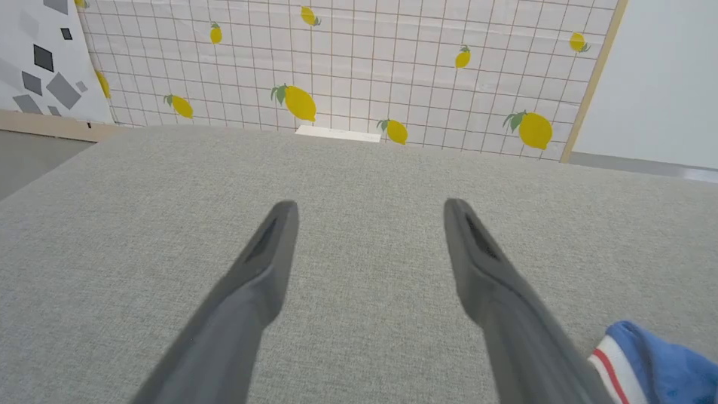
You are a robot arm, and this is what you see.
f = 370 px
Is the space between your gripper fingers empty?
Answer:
Yes, nothing is held there.
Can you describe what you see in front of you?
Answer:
My two dark grey gripper fingers reach over a wide, mostly empty grey surface with a fabric-like texture. At the lower right there is a blue piece of cloth with a white and red striped edge. Along the back stands a white grid-patterned panel decorated with yellow lemons, with other pale panels on either side.
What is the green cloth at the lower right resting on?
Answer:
The cloth there is blue, not green, and it's resting on the grey surface.
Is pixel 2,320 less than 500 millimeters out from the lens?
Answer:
Yes
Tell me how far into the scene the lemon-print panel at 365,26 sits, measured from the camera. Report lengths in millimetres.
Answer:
About 827 millimeters
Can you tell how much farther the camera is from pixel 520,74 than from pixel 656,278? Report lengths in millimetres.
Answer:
About 568 millimeters
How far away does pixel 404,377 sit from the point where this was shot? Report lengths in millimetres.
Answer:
About 202 millimeters
